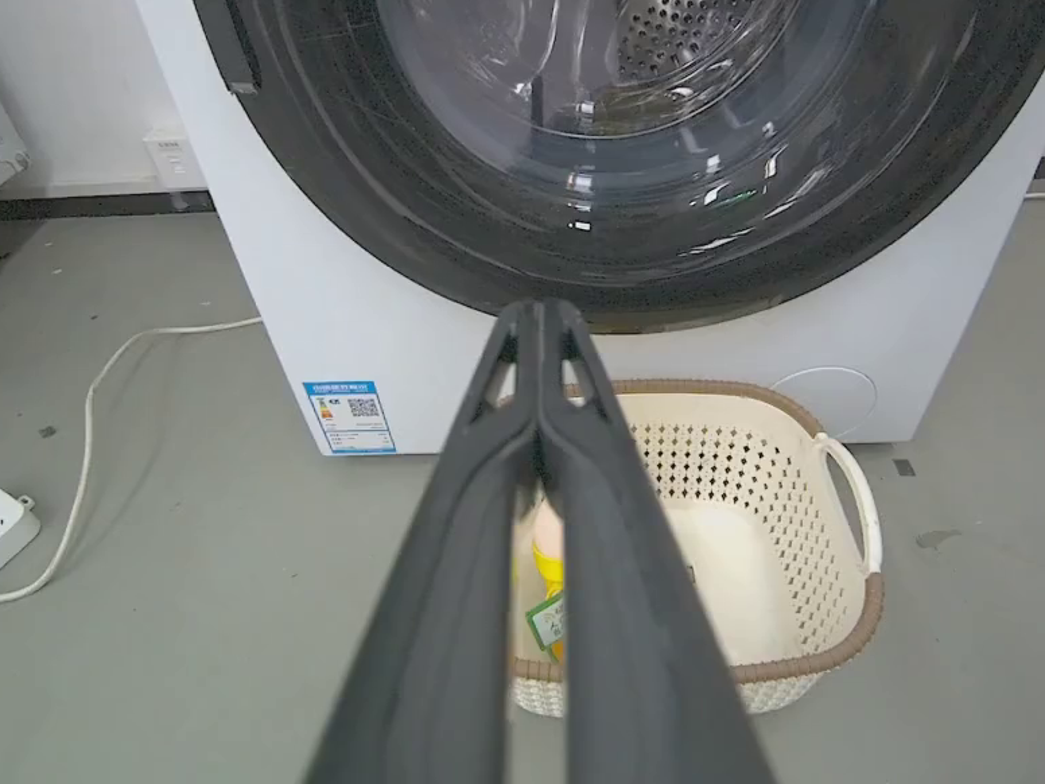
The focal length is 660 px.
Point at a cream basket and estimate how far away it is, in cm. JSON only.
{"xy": [739, 455], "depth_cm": 59.9}
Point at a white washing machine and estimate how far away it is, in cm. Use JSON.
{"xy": [632, 65], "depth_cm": 46.2}
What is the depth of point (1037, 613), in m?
0.561
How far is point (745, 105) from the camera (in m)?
0.468
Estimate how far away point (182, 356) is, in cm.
85.1
